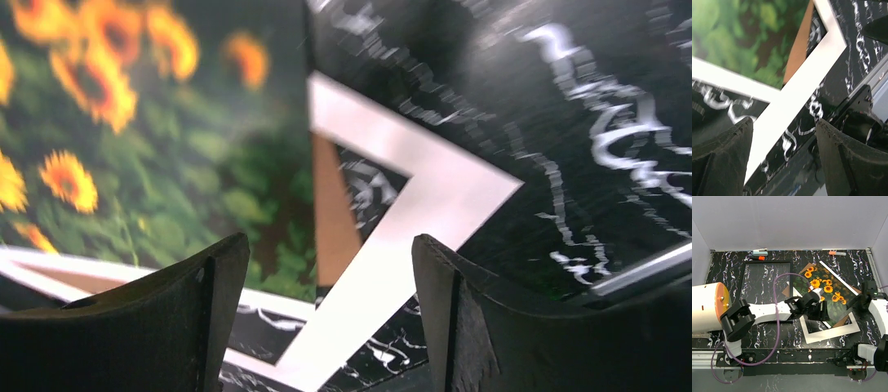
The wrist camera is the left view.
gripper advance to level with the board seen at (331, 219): 4.9 cm
